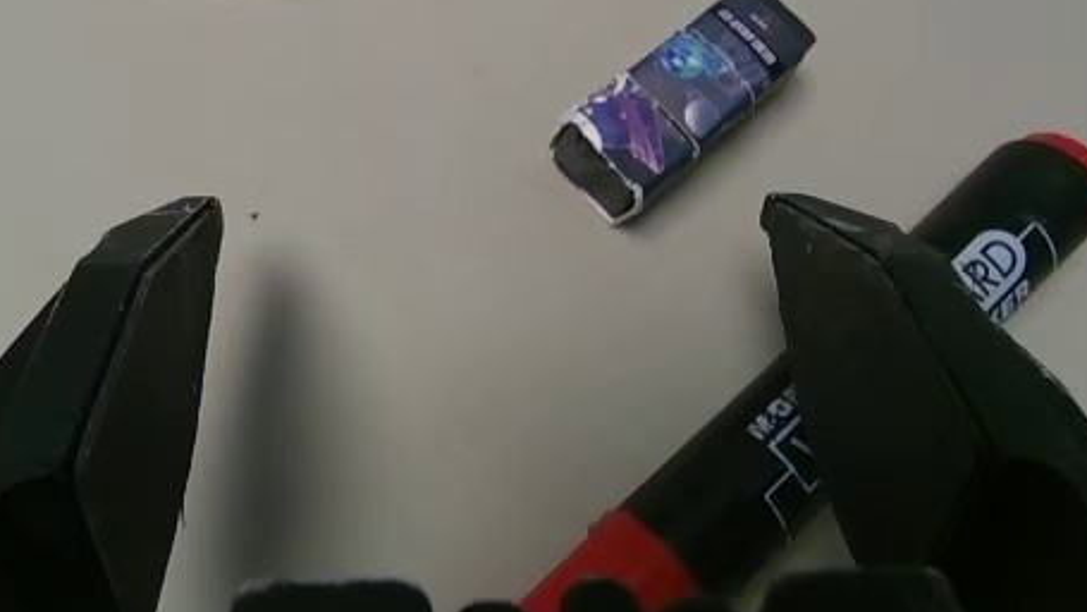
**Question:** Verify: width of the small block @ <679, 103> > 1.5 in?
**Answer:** No.

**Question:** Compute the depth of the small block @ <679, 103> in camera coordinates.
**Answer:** 14.2 cm.

